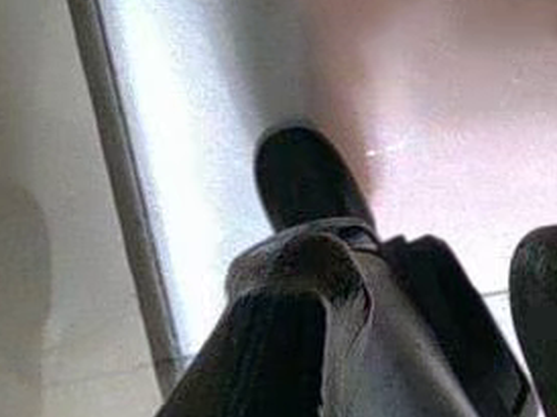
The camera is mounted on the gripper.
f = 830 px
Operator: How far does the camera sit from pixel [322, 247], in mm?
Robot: 95
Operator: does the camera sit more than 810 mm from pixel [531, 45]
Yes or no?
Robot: no
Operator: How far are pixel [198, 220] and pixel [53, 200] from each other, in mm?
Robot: 151
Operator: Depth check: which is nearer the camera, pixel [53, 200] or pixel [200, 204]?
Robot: pixel [53, 200]
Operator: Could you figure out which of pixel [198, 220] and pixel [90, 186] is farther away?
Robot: pixel [198, 220]
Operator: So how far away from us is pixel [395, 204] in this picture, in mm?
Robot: 619
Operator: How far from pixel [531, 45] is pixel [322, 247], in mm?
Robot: 533
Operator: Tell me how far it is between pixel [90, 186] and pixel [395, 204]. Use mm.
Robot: 220
